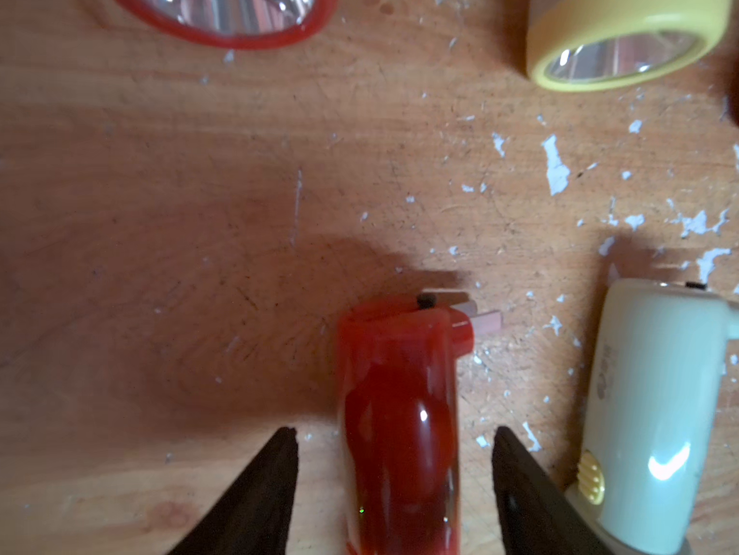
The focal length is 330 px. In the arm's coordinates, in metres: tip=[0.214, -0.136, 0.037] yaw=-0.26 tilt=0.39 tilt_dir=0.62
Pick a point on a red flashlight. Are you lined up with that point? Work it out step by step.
Red flashlight: at (399, 430)
Spot straight below the gripper: (392, 442)
Offset right in the picture ~ -0.001 m
Offset up in the picture ~ 0.013 m
Picture right, in the arm's axes = (cos(yaw), sin(yaw)) = (cos(-0.26), sin(-0.26)) = (0.966, -0.257)
Picture up, in the arm's axes = (-sin(yaw), cos(yaw)) = (0.257, 0.966)
Move = offset right * picture right + offset up * picture up = -0.001 * (0.966, -0.257) + 0.013 * (0.257, 0.966) = (0.002, 0.013) m
Target = tip + move = (0.214, -0.136) + (0.002, 0.013) = (0.216, -0.123) m
Distance to move = sqrt(0.002**2 + 0.013**2) = 0.013 m
Lined up (within 0.02 m)? 0.013 < 0.02, so yes
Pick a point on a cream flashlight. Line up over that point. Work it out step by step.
Cream flashlight: at (650, 404)
Spot straight below the gripper: (392, 442)
Offset right in the picture ~ 0.092 m
Offset up in the picture ~ -0.001 m
Picture right, in the arm's axes = (cos(yaw), sin(yaw)) = (cos(-0.26), sin(-0.26)) = (0.966, -0.257)
Picture up, in the arm's axes = (-sin(yaw), cos(yaw)) = (0.257, 0.966)
Move = offset right * picture right + offset up * picture up = 0.092 * (0.966, -0.257) + (-0.001) * (0.257, 0.966) = (0.089, -0.025) m
Target = tip + move = (0.214, -0.136) + (0.089, -0.025) = (0.303, -0.161) m
Distance to move = sqrt(0.089**2 + (-0.025)**2) = 0.092 m
Lined up already (within 0.02 m)? 0.092 >= 0.02, so no
